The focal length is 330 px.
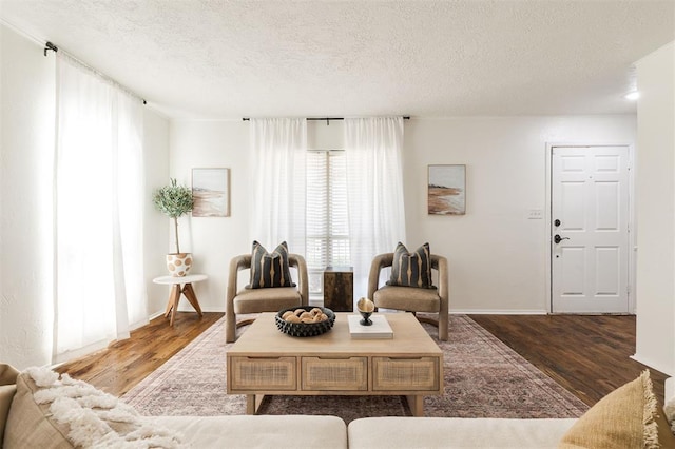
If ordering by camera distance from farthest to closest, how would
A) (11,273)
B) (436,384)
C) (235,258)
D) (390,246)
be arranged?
(390,246) → (235,258) → (11,273) → (436,384)

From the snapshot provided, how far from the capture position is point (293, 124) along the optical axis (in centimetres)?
427

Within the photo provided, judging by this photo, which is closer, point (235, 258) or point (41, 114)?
point (41, 114)

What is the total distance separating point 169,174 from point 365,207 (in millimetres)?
2620

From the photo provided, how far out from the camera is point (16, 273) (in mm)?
2350

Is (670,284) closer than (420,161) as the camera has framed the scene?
Yes

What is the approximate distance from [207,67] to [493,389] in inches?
133

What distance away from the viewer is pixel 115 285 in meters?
3.14

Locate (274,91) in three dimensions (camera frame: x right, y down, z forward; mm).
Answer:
(-643, -1368, 3408)

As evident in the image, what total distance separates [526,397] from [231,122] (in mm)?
4255

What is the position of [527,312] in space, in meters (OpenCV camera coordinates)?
(2.43, 1.12, 4.24)

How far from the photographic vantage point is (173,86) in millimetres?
3314

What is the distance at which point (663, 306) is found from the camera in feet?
8.64

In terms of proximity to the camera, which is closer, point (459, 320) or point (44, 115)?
point (44, 115)

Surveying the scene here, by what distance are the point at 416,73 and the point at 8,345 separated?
12.4 feet

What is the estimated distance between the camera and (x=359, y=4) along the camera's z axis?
2.08 m

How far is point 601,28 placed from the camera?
235cm

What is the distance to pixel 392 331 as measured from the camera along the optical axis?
219 centimetres

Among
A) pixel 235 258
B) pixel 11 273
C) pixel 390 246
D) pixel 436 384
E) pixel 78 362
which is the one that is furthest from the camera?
pixel 390 246

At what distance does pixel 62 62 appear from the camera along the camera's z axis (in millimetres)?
2686

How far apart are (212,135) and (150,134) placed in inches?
28.5

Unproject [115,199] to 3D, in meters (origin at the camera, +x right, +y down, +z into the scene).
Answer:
(-2.14, -0.24, 3.20)

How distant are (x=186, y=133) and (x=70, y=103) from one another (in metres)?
1.68
